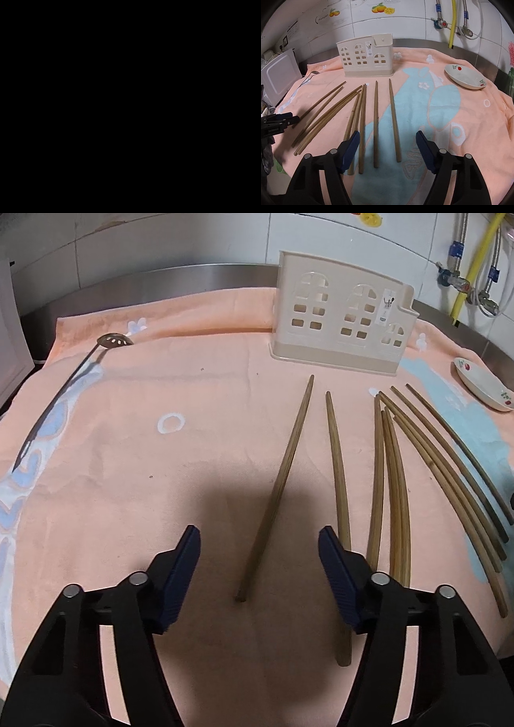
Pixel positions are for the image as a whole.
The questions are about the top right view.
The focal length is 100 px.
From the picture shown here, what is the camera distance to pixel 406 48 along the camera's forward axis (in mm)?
369

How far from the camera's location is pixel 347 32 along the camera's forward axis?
35.9 centimetres

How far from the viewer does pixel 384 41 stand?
0.29 m

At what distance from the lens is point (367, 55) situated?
0.915 feet

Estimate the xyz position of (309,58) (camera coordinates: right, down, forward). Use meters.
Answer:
(-0.490, -0.288, 0.428)

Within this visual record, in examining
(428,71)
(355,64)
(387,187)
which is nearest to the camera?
(387,187)

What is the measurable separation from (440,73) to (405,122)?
276 mm

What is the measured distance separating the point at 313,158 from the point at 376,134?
0.11m

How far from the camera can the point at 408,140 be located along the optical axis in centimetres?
15.0

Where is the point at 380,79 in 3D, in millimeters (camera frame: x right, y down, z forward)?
(-23, -74, 310)

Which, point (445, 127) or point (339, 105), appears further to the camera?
point (339, 105)

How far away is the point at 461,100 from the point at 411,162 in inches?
8.27

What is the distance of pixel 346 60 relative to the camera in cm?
30.6

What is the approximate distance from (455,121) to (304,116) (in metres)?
0.38

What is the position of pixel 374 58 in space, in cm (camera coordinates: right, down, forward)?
(-4.0, -14.0, 28.3)

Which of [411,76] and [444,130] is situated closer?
[444,130]

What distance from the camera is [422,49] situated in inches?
14.12

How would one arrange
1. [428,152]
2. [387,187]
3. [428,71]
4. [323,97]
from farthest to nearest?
[428,71] → [323,97] → [387,187] → [428,152]

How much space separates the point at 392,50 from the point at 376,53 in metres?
0.06

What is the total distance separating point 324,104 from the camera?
0.751 ft

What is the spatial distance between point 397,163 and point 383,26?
1.570ft

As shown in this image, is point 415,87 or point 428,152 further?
point 415,87

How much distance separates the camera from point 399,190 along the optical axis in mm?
90
